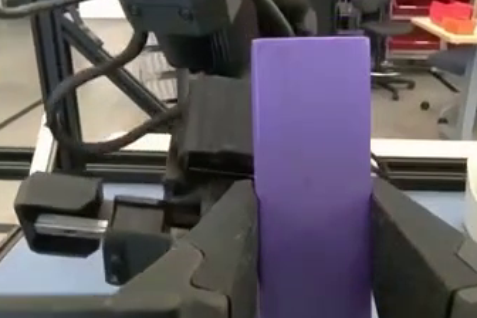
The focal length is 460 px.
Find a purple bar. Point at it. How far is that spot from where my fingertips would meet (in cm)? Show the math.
Where the fingertips would meet: pixel (304, 200), depth ~ 10.9 cm
Purple bar: pixel (310, 183), depth ~ 9.1 cm
Ahead = object depth - fingertip depth = 9.1 - 10.9 = -1.8 cm
Right of the fingertips ~ -0.1 cm
Down from the fingertips ~ -0.6 cm
Straight-line distance = sqrt(ahead**2 + right**2 + down**2) = sqrt((-1.8)**2 + (-0.1)**2 + (-0.6)**2) = 1.9 cm
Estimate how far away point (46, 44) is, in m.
0.538
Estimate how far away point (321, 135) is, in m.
0.091
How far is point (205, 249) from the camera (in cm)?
7.0
